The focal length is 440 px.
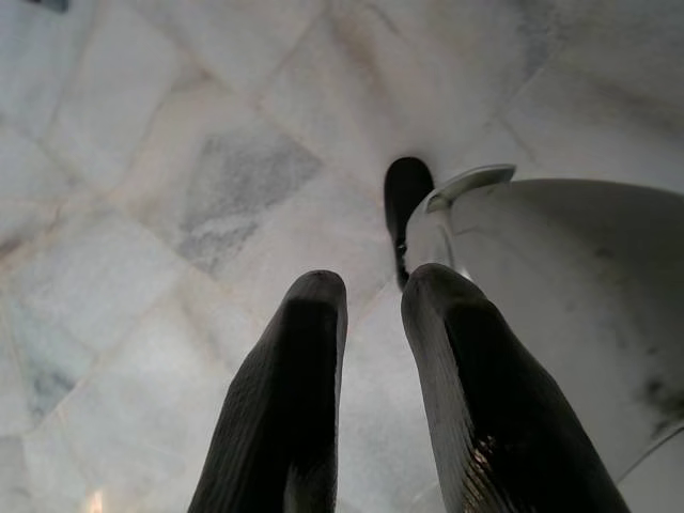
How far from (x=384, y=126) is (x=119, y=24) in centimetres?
43.1

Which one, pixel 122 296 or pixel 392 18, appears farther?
pixel 122 296

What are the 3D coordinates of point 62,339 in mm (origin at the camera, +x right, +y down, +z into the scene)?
(-481, 143, 736)

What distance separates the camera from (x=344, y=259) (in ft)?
2.142

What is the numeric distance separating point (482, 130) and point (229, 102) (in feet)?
1.214

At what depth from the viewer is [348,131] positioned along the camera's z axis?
62.6 cm

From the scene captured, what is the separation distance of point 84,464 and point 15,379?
193 millimetres

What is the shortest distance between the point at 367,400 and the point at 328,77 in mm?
489

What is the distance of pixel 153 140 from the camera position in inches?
26.30

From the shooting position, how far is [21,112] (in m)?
0.690

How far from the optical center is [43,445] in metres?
0.773

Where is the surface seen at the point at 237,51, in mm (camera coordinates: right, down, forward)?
(-156, -298, 632)

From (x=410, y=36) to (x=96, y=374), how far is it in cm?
73.6

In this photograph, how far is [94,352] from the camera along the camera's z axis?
73.2 centimetres

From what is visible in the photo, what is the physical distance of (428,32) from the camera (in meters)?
0.595

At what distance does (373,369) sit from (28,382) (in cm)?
60.8

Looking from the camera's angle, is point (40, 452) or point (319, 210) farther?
point (40, 452)

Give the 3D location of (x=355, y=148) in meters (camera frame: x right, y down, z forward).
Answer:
(0.016, -0.155, 0.628)

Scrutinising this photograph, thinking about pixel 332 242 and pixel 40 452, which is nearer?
pixel 332 242

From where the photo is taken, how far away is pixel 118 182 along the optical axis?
685 mm

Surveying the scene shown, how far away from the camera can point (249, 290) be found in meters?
0.680
